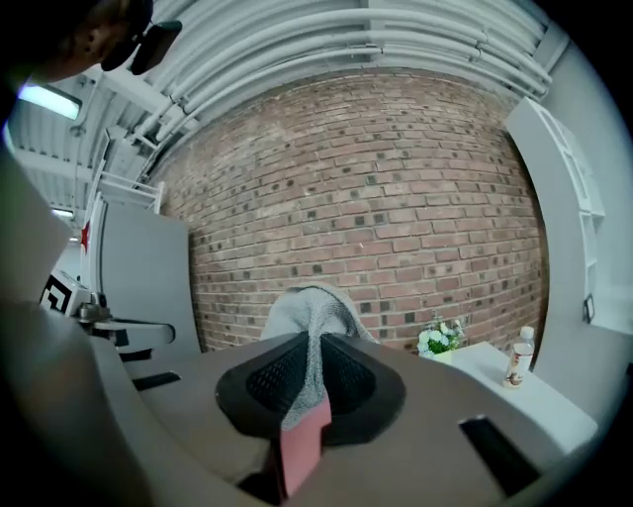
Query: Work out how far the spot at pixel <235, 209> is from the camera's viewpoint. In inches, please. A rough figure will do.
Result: 29 in.
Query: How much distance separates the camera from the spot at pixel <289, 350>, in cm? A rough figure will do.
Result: 8 cm.
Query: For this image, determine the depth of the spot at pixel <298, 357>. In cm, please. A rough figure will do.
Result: 9 cm.
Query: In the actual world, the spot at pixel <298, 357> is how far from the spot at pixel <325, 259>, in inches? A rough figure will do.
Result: 21 in.
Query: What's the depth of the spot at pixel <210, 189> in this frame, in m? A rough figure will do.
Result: 0.80 m.
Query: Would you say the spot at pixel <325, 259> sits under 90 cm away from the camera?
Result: Yes.
